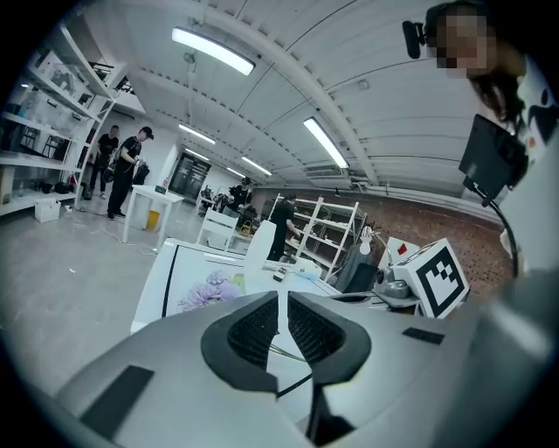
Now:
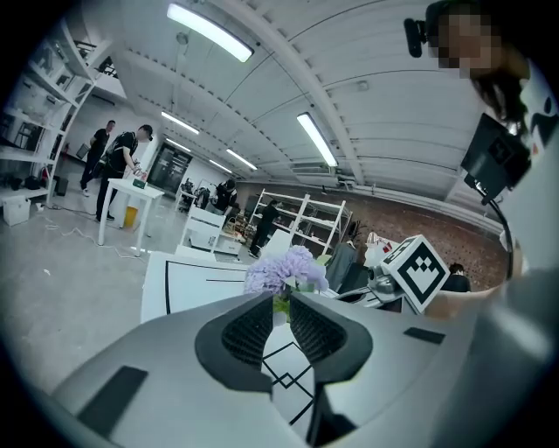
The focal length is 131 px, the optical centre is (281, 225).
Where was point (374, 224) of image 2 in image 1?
[389, 225]
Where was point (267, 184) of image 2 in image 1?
[283, 189]
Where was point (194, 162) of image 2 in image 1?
[213, 170]
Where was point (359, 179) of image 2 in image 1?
[372, 180]
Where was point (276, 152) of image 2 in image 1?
[289, 157]
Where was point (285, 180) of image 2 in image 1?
[299, 184]
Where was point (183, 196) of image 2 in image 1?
[203, 202]
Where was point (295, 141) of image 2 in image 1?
[306, 145]
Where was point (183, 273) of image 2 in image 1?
[189, 254]
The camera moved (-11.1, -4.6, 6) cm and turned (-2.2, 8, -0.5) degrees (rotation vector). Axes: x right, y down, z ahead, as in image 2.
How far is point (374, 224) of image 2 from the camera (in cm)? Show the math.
Same point in image 1: (389, 225)
Lens distortion: too large to triangulate
Depth: about 257.8 cm
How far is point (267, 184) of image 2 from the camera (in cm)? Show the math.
Same point in image 1: (283, 189)
Lens distortion: small
Corrected for the turn = (283, 189) rotated by (2.2, -8, 0.5) degrees = (265, 183)
Disparity in x = 265 - 267 = -2 px, too small to triangulate
Depth: about 528.7 cm
